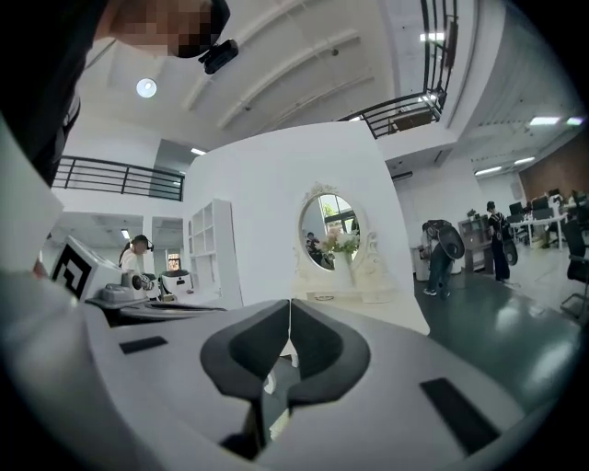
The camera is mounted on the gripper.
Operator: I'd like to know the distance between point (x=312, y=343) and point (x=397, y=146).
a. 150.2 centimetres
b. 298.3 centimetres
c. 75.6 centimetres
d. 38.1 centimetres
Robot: b.
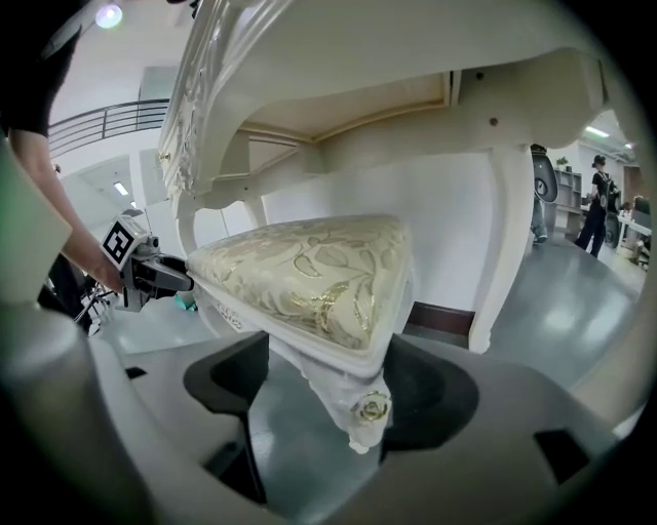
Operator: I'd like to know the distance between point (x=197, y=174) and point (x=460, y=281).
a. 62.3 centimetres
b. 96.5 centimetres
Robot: a.
